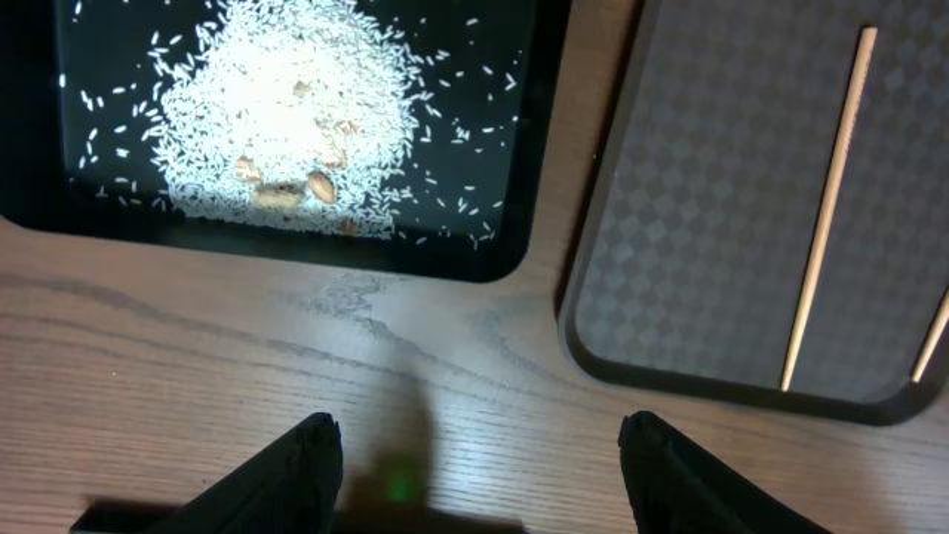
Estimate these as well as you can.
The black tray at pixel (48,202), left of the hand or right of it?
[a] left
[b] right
a
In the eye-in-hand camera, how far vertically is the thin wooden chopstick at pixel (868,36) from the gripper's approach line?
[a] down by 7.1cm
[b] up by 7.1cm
b
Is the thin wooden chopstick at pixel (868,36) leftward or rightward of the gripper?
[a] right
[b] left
a
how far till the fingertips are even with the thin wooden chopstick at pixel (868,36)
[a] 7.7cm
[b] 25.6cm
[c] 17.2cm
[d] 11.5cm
b
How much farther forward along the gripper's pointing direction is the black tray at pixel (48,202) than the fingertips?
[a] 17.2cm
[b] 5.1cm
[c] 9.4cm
a
